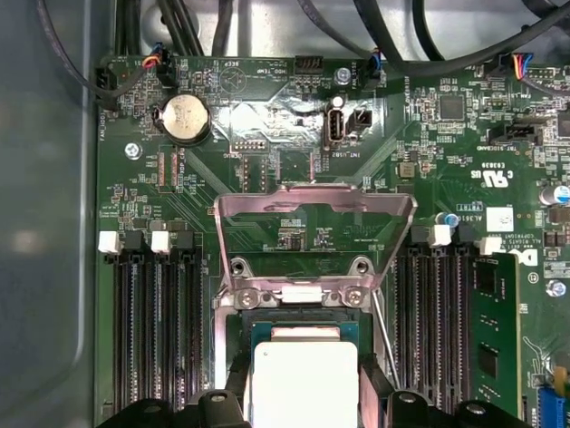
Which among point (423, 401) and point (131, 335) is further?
point (131, 335)

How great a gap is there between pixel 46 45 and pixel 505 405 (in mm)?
217

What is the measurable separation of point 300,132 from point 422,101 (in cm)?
6.0

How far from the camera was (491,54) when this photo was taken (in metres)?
0.163

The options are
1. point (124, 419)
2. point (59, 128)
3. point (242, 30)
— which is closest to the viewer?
point (124, 419)

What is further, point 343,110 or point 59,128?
point 343,110

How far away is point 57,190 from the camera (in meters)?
0.134

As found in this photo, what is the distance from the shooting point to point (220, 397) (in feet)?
0.349

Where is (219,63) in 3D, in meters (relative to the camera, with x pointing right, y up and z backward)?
(-0.030, 0.069, -0.165)

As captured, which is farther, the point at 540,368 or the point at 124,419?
the point at 540,368

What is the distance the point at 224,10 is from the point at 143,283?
139 millimetres

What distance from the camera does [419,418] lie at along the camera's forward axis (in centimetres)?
9.7

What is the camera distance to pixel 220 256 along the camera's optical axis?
6.38 inches

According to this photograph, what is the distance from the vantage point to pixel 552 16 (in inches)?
6.16

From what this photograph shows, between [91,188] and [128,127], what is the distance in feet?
0.103

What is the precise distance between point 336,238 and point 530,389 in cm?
11.6

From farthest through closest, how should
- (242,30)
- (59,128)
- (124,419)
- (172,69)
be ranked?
(242,30) > (172,69) > (59,128) > (124,419)

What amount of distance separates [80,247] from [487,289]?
171 mm

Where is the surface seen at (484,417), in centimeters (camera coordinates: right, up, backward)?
(5.6, -5.7, -9.8)

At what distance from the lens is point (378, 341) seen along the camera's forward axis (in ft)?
0.528

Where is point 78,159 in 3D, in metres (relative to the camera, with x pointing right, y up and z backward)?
(-0.086, 0.023, -0.149)

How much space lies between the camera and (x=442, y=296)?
0.526ft

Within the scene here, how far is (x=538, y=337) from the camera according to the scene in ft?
0.545
